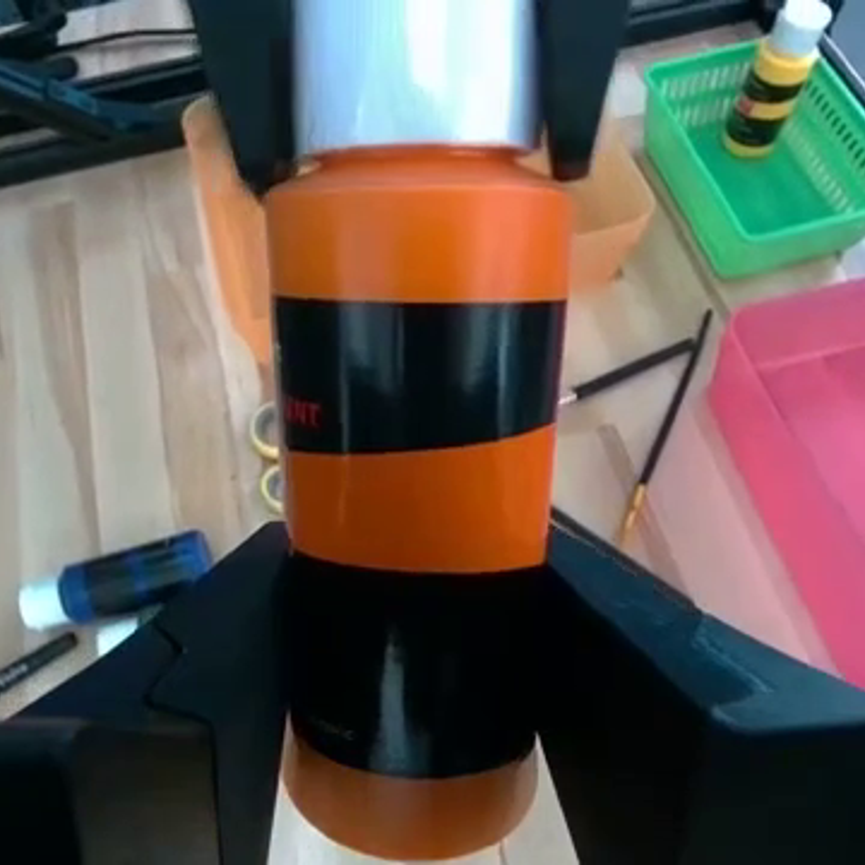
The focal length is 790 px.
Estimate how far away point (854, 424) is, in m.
0.45
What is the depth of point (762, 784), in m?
0.05
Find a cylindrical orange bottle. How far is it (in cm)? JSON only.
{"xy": [419, 231], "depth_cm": 7.4}
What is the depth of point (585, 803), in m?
0.08
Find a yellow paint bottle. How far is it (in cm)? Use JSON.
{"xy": [786, 58], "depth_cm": 46.7}
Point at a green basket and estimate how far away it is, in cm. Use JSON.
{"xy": [782, 207], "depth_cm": 51.3}
